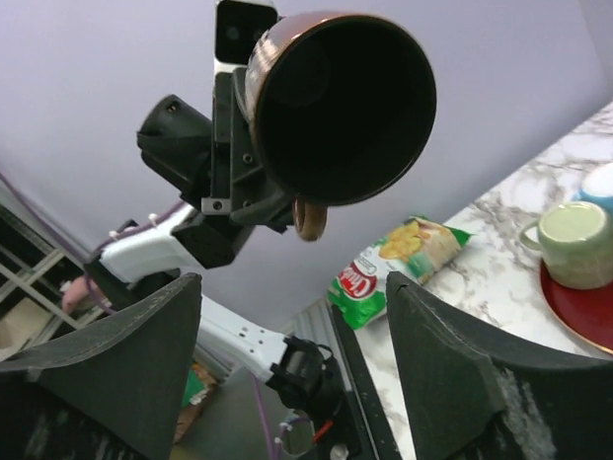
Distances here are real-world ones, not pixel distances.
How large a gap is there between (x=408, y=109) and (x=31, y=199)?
79.8 cm

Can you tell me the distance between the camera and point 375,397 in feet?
1.978

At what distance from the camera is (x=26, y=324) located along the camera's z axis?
7.543 feet

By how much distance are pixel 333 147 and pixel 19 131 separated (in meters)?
0.733

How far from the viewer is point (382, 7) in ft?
2.229

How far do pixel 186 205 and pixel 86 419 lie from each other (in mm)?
368

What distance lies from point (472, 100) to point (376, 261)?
0.378 metres

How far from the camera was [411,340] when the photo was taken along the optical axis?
11.4cm

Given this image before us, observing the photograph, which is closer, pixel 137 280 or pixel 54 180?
pixel 137 280

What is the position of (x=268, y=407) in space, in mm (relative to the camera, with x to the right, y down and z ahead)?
(-74, 340, 740)

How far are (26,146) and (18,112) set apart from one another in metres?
0.059

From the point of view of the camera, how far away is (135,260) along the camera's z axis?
0.480 metres

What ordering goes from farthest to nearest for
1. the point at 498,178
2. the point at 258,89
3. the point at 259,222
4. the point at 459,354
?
the point at 498,178
the point at 259,222
the point at 258,89
the point at 459,354

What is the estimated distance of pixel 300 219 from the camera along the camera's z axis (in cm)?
17.2

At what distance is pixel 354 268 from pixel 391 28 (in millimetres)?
639

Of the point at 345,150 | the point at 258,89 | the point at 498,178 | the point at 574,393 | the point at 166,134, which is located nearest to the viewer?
the point at 574,393

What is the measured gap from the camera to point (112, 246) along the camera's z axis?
19.34 inches

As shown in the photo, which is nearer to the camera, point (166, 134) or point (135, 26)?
point (166, 134)

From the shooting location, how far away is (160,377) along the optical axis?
0.348ft

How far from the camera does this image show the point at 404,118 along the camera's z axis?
0.501 ft

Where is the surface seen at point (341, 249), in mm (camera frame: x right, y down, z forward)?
(76, 43, 856)

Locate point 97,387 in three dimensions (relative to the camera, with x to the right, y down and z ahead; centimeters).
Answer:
(-4.1, 3.1, 7.5)

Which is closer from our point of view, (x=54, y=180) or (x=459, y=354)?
(x=459, y=354)
